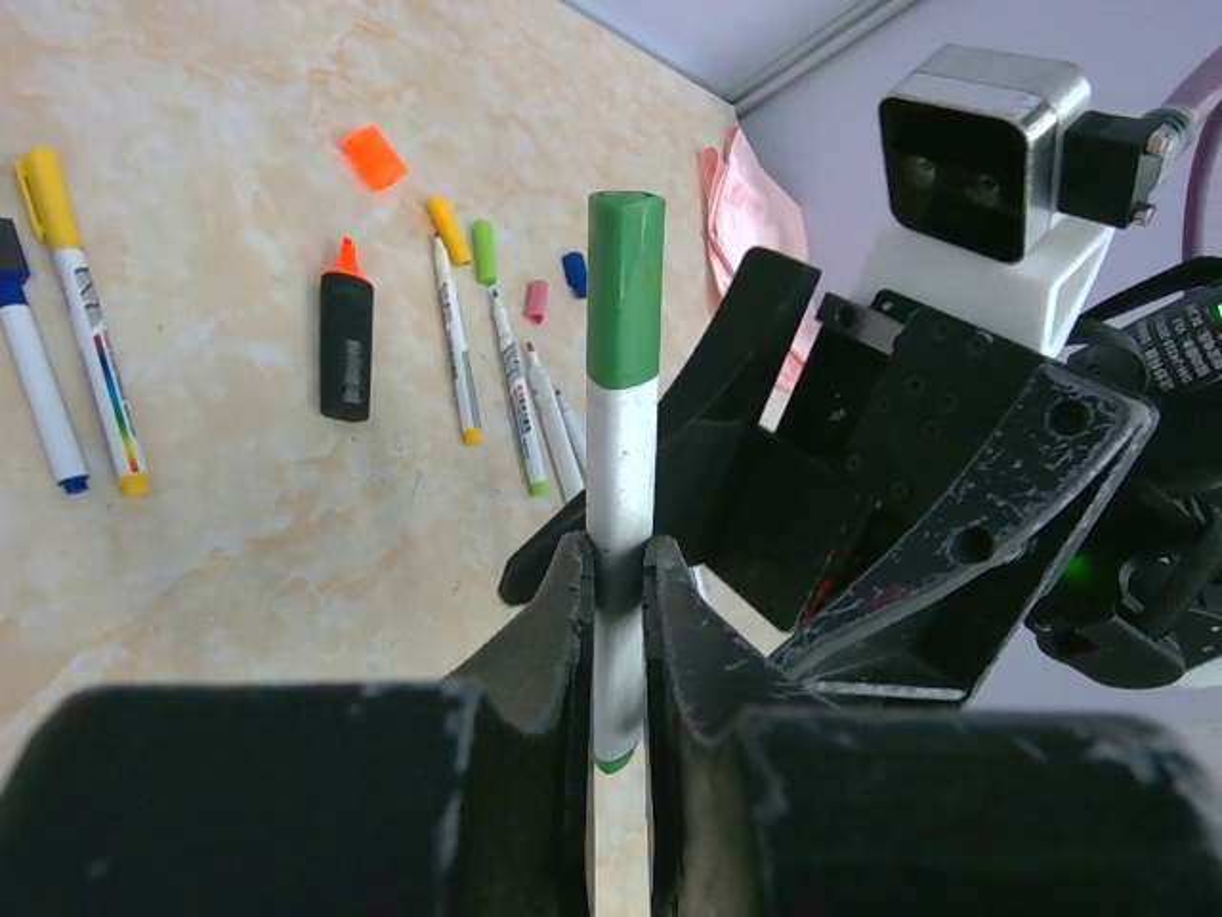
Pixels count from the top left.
Along the viewing direction, how far away is the pink cap at (537, 291) in inches? Round it. Format: JSON

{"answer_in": 20}

please estimate depth for the pen at (41, 172)
(Unit: inches) Round it. Format: JSON

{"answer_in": 11}

Next: the orange cap at (367, 148) or the green cap at (625, 218), which is closer to the camera? Format: JSON

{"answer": "green cap"}

